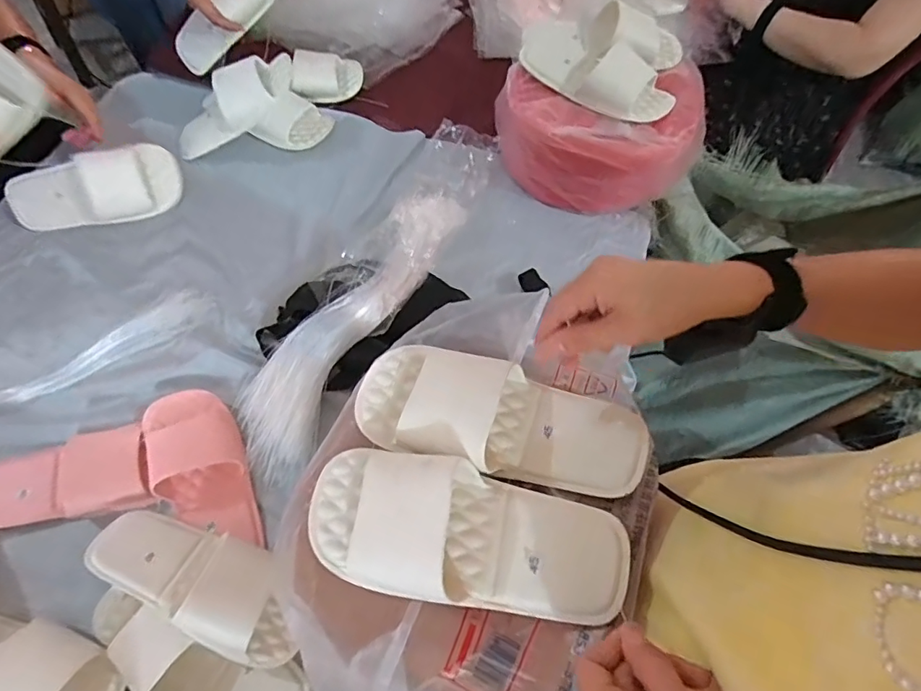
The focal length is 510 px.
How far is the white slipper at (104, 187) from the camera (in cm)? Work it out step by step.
Edges: (6, 201), (181, 174)
Physical size parallel to the image plane ~ 25.9 cm
Size in the image = sqrt((181 - 6)**2 + (201 - 174)**2) = 177 px
Depth = focal length * physical size / size in the image = 510 * 25.9 / 177 = 74.6 cm
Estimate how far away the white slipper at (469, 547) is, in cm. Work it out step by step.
Edges: (309, 508), (631, 557)
Physical size parallel to the image plane ~ 23.0 cm
Size in the image = sqrt((631 - 309)**2 + (557 - 508)**2) = 326 px
Depth = focal length * physical size / size in the image = 510 * 23.0 / 326 = 36.0 cm
